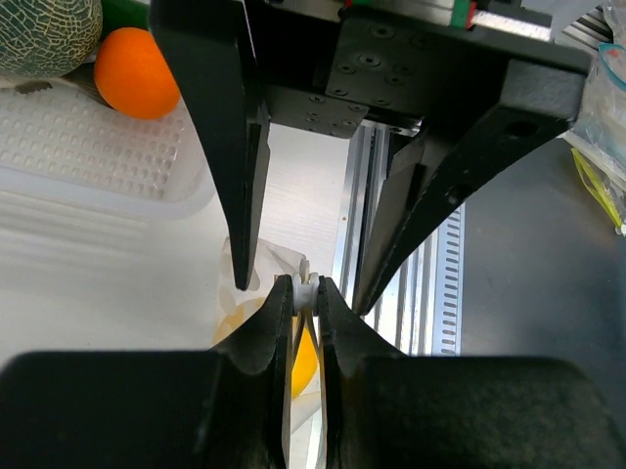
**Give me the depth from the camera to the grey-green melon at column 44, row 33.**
I'd estimate 27.2cm.

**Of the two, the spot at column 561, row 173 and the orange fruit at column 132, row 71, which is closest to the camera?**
The orange fruit at column 132, row 71 is closer.

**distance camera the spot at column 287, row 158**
Around 43.2cm.

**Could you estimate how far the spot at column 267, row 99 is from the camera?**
It's 15.0cm away.

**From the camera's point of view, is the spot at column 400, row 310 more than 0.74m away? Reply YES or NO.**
NO

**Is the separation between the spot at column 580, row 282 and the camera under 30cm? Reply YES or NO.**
NO

